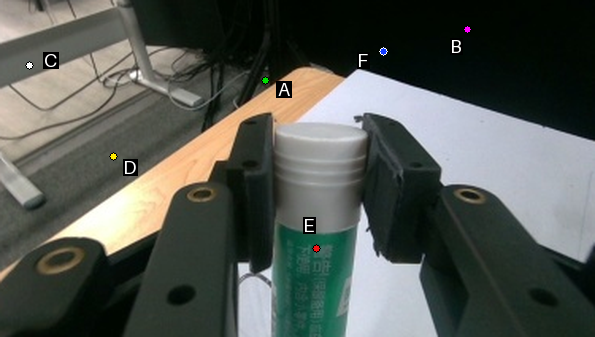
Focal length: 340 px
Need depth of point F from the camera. ~1.15 meters
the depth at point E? ~0.10 meters
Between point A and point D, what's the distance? ~0.71 meters
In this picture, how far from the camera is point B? ~0.95 meters
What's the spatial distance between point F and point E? ~1.16 meters
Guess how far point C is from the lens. ~1.28 meters
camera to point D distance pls ~1.35 meters
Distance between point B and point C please ~1.51 meters
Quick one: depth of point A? ~1.54 meters
